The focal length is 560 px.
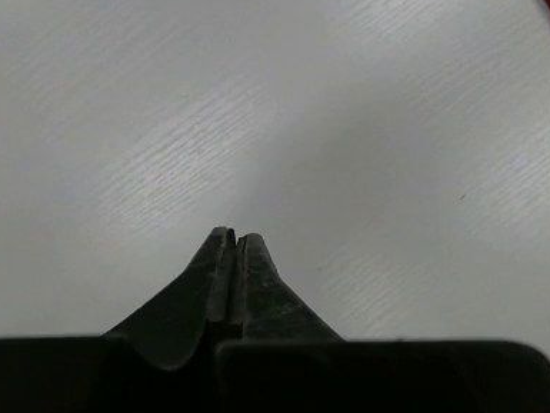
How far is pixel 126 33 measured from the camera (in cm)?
26.2

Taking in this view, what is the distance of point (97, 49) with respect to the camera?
262 millimetres

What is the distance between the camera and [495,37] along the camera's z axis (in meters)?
0.27

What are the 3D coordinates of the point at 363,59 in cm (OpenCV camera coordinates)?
(4.2, -7.0, 26.5)

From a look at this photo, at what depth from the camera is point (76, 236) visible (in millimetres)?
272

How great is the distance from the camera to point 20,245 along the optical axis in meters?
0.27

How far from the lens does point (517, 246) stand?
27.6 cm

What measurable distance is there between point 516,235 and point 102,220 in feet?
0.66

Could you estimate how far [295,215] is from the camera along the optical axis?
27.2cm

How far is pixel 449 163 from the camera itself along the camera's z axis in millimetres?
271

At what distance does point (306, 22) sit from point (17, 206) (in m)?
0.17

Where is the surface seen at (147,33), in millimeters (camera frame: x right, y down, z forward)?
(-61, -83, 262)

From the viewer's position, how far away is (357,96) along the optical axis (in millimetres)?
267

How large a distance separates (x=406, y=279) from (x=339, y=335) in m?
0.20

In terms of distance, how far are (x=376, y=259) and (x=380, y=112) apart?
7.1cm

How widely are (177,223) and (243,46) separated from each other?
0.09 meters

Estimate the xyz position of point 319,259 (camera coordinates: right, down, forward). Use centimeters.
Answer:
(2.1, 2.5, 27.5)

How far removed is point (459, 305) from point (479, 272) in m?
0.02
